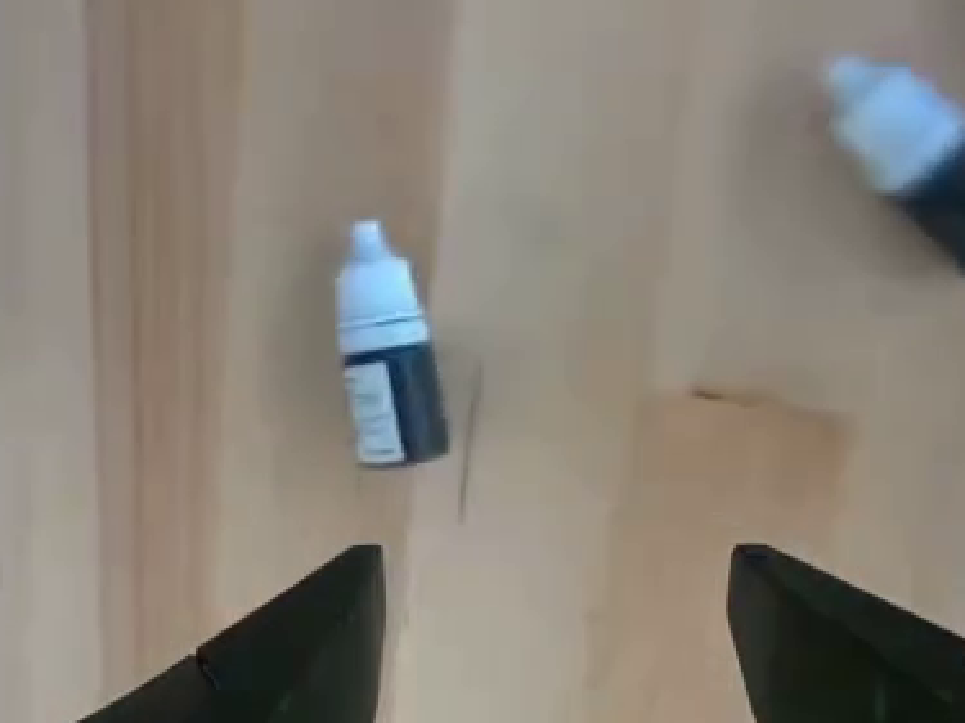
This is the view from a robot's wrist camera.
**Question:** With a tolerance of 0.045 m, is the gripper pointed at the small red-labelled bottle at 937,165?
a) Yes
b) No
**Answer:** b)

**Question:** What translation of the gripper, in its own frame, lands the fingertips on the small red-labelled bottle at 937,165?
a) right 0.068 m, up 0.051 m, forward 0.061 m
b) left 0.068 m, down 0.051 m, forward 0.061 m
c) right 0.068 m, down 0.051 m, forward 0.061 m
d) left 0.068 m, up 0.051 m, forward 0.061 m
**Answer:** a)

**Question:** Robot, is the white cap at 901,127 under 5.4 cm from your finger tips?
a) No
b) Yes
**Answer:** a)

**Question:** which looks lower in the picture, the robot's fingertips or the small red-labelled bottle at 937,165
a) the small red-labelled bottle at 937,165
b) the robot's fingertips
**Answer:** b)

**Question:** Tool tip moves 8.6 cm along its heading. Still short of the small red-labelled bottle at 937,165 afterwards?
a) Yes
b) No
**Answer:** b)

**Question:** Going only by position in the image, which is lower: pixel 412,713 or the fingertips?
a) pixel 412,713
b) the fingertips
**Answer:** a)

